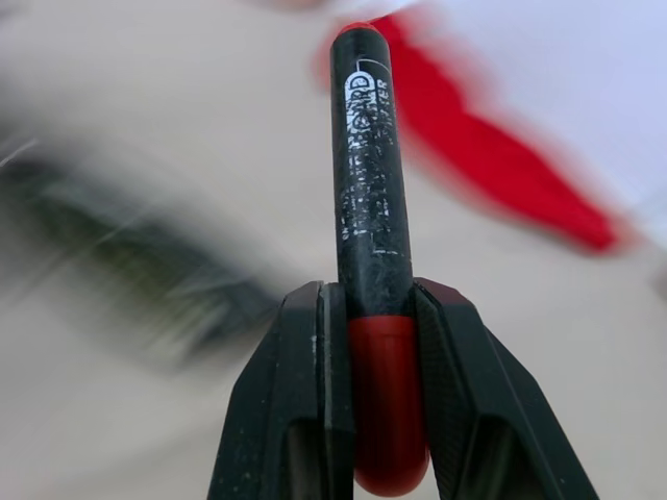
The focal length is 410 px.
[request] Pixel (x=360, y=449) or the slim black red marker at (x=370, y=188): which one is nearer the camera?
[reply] Pixel (x=360, y=449) sits closer.
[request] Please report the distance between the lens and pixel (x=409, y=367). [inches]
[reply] Roughly 3.1 in.
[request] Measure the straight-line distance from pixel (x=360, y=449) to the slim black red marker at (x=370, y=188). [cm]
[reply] It's about 5.5 cm.
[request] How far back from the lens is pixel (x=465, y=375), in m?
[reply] I'd say 0.062 m.
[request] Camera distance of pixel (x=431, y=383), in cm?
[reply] 7.2 cm, roughly.
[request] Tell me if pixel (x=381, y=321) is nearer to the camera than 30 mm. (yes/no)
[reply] no
